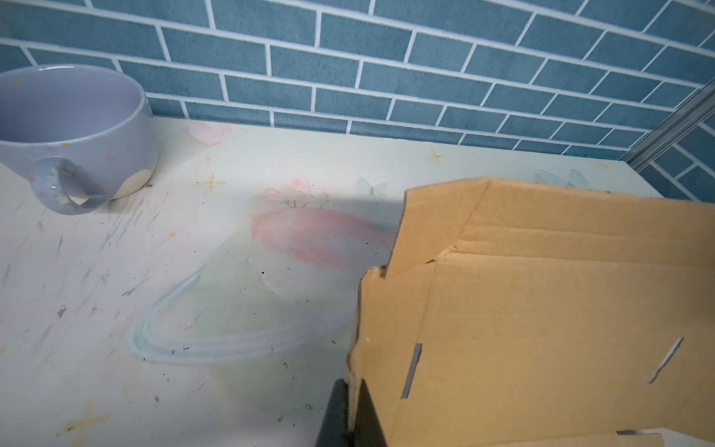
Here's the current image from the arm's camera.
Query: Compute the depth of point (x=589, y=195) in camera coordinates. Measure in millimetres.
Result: It's about 105 mm away.
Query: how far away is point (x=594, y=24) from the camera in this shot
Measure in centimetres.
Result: I'd estimate 35.7 cm.
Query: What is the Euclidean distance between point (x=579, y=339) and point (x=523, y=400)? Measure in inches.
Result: The distance is about 2.1 in.
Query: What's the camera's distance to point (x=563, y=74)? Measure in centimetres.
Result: Maybe 40.6 cm.
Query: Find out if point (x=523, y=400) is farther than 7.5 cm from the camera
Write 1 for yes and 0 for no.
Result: 1
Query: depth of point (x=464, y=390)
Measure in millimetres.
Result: It's 160 mm away.
